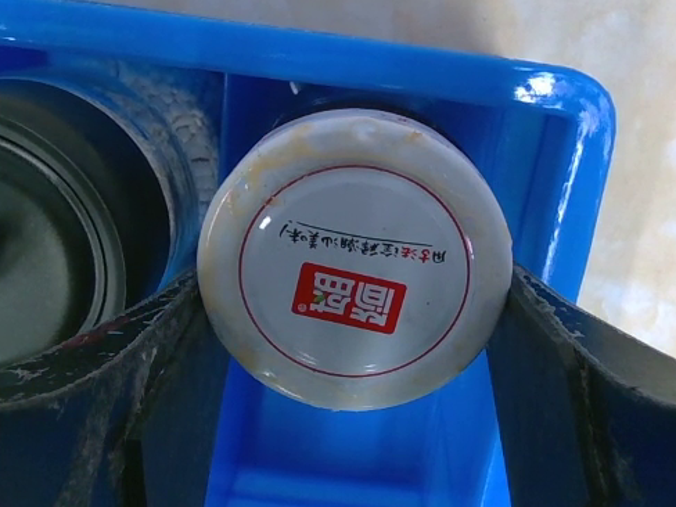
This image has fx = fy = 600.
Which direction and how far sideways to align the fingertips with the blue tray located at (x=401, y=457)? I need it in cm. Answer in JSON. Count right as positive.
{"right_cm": 1.3}
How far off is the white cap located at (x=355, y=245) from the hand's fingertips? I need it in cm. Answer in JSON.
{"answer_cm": 3.6}
